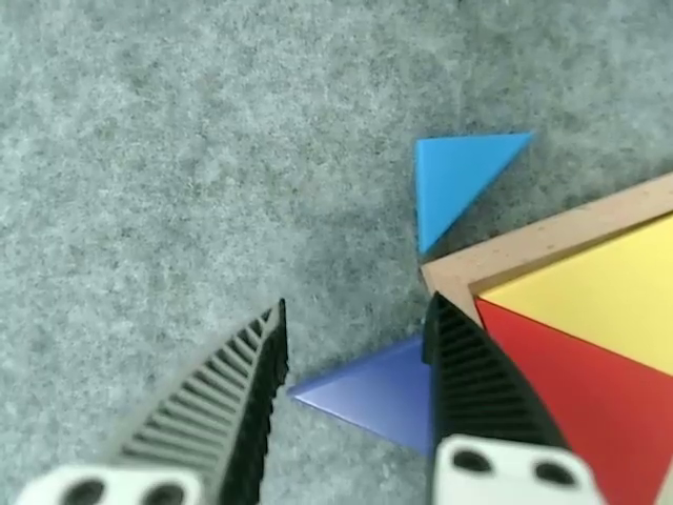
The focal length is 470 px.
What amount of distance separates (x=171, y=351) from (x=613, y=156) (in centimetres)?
15.7

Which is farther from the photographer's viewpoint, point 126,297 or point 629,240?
point 126,297

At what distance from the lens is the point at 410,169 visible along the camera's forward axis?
0.509 ft

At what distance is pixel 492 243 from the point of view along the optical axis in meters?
0.14

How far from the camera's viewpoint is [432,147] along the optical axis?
142mm

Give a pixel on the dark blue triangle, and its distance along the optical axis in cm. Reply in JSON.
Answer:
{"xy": [384, 395], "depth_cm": 14.4}

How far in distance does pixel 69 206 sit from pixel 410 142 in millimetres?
118

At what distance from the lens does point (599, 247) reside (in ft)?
0.45

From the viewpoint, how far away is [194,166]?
0.529 ft

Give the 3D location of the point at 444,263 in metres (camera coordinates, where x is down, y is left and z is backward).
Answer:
(0.002, -0.031, -0.139)

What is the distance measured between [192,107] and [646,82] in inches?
5.82

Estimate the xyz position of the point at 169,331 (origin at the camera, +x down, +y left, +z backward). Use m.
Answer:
(0.025, 0.056, -0.160)

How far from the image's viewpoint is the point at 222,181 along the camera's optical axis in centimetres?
16.0

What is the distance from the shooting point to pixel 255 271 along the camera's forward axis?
0.520 feet

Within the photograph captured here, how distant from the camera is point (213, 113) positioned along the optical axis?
6.36 inches

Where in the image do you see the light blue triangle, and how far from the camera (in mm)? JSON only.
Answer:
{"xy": [452, 174], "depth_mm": 141}

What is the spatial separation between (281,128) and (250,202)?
2.7 cm
